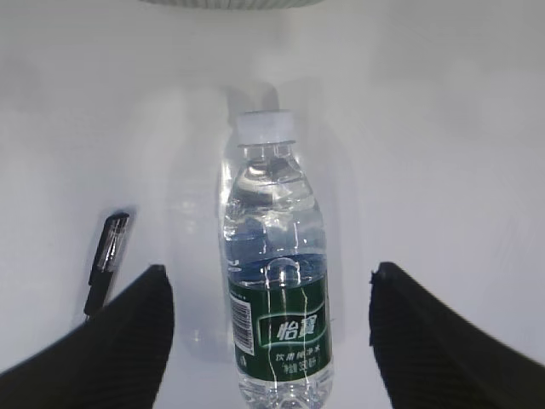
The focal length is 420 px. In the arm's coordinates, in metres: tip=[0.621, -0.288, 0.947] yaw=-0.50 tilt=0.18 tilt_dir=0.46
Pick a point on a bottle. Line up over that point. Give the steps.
Bottle: at (273, 225)
Going straight down, the gripper lands at: (244, 174)
Offset right in the picture ~ 0.015 m
Offset up in the picture ~ -0.026 m
Picture right, in the arm's axes = (cos(yaw), sin(yaw)) = (cos(-0.50), sin(-0.50)) = (0.878, -0.479)
Picture up, in the arm's axes = (-sin(yaw), cos(yaw)) = (0.479, 0.878)
Move = offset right * picture right + offset up * picture up = 0.015 * (0.878, -0.479) + (-0.026) * (0.479, 0.878) = (0.001, -0.030) m
New position = tip + move = (0.621, -0.288) + (0.001, -0.030) = (0.622, -0.318) m
Distance to move = sqrt(0.001**2 + (-0.030)**2) = 0.030 m
Lined up before moving (within 0.02 m)? 0.030 >= 0.02, so no
